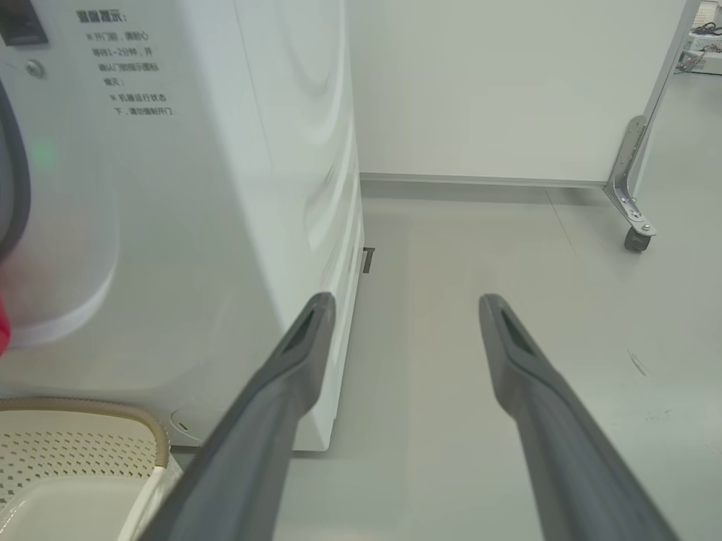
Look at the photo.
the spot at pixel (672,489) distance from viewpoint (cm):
37.6
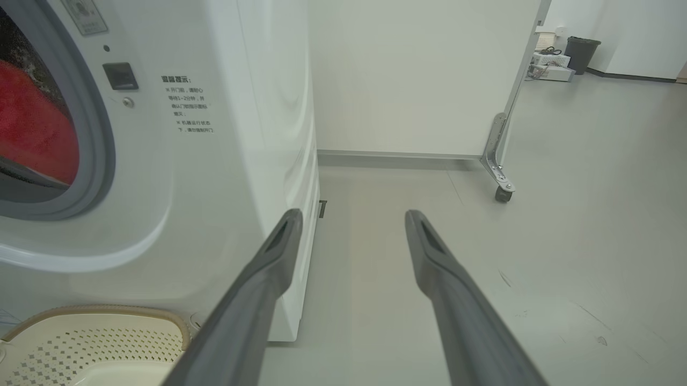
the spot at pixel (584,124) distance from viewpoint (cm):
128.6
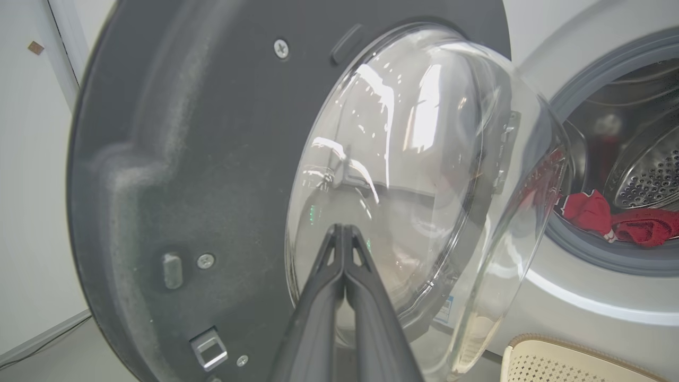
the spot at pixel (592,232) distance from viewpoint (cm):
38.5
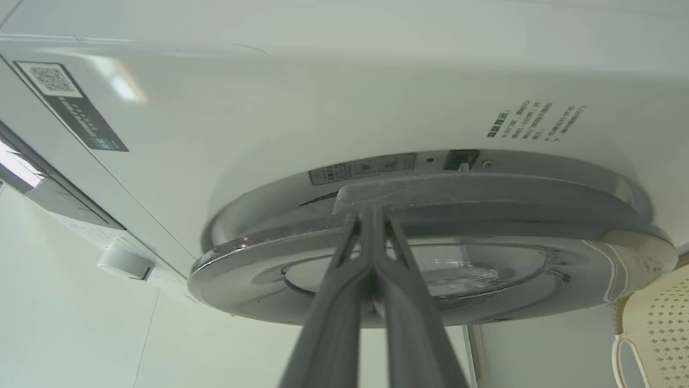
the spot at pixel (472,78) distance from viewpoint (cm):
12.8
